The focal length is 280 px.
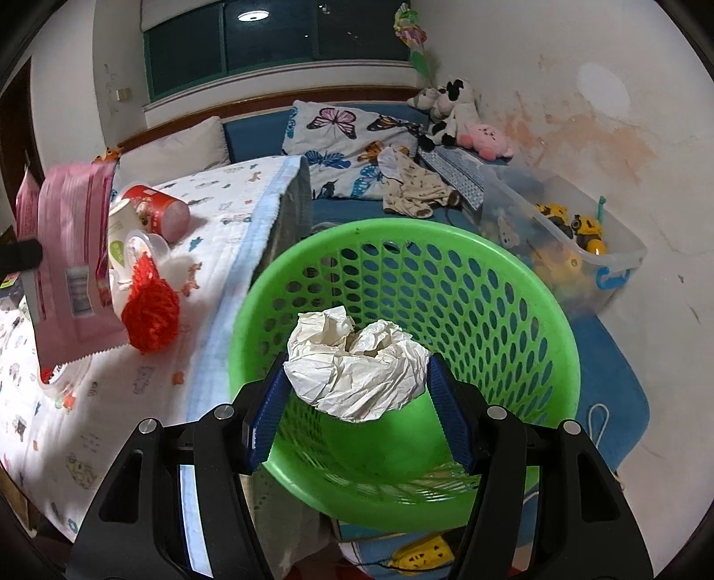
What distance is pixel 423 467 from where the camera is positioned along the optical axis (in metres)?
0.27

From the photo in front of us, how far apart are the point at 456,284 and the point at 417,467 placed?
22.0 cm

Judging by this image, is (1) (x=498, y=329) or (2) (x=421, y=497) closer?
(2) (x=421, y=497)

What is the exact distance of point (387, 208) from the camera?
93.3 centimetres

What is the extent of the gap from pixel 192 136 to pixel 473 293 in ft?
4.22

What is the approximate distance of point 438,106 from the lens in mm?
1006

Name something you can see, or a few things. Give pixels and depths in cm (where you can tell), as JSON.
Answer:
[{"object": "green perforated basket", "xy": [513, 312], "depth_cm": 24.0}, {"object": "clear toy bin", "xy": [579, 253]}, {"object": "yellow power strip", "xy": [420, 553]}, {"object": "crumpled white paper ball", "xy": [355, 368], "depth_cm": 9.7}]

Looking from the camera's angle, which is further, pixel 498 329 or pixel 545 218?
pixel 545 218

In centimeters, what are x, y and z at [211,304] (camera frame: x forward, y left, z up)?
(21.5, 12.9, -1.5)

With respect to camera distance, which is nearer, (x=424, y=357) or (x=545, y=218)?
(x=424, y=357)

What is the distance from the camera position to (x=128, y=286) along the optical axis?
0.24m

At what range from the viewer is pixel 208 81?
1.38 meters

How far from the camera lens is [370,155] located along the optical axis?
1040mm

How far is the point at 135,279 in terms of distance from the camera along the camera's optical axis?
18.5cm

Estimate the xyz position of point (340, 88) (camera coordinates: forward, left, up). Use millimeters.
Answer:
(1251, 107, 1121)

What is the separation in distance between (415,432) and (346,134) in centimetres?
110.6

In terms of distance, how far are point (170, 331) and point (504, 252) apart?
0.30 m

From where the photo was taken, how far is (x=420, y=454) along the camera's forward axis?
0.28 m
